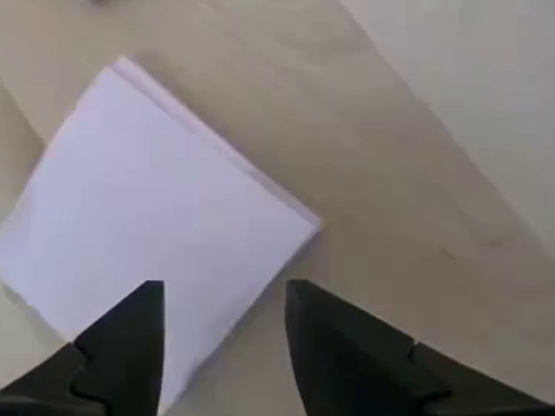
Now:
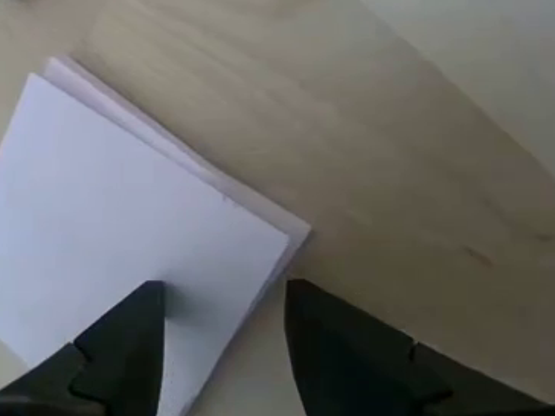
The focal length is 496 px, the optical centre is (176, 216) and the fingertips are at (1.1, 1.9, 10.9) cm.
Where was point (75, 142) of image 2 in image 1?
[135, 131]
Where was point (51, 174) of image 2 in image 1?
[105, 156]
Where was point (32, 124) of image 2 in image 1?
[96, 111]
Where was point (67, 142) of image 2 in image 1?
[128, 130]
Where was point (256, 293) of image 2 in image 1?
[270, 277]
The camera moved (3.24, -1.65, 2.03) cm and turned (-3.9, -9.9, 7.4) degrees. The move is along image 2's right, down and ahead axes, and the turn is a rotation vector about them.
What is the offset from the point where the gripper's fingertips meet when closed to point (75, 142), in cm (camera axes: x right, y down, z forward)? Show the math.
Same point in image 1: (135, 131)
Lens distortion: small
Without the rotation = (135, 131) rotated by (3.9, 9.9, -7.4) degrees = (208, 96)
Disparity in x = 208 - 75 = 133 px
Pixels from centre = 208 - 176 = 32 px
Depth = (focal length * move right - pixels from centre * move ahead) / disparity = (496 * 3.24 - 32 * 2.03) / 133 = (1607.04 - 64.96) / 133 = 1542.08 / 133 = 11.6 cm
Right of the camera = (x - centre x) * depth / focal length = (75 - 176) * 11.6 / 496 = -2.4 cm
Down from the camera = (y - centre y) * depth / focal length = (142 - 216) * 11.6 / 496 = -1.7 cm
Offset = (right, down, depth) - fingertips = (-2.4, -1.7, 11.6) - (1.1, 1.9, 10.9) = (-3.5, -3.6, 0.7) cm
Between the fingers? no
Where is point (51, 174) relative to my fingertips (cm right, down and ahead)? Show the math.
Same point in image 1: (105, 156)
Lens distortion: small
Without the rotation = (105, 156) rotated by (3.9, 9.9, -7.4) degrees = (181, 126)
Disparity in x = 181 - 51 = 130 px
Pixels from centre = 181 - 176 = 5 px
Depth = (focal length * move right - pixels from centre * move ahead) / disparity = (496 * 3.24 - 5 * 2.03) / 130 = (1607.04 - 10.15) / 130 = 1596.89 / 130 = 12.3 cm
Right of the camera = (x - centre x) * depth / focal length = (51 - 176) * 12.3 / 496 = -3.1 cm
Down from the camera = (y - centre y) * depth / focal length = (174 - 216) * 12.3 / 496 = -1.0 cm
Offset = (right, down, depth) - fingertips = (-3.1, -1.0, 12.3) - (1.1, 1.9, 10.9) = (-4.2, -2.9, 1.4) cm
Between the fingers? no
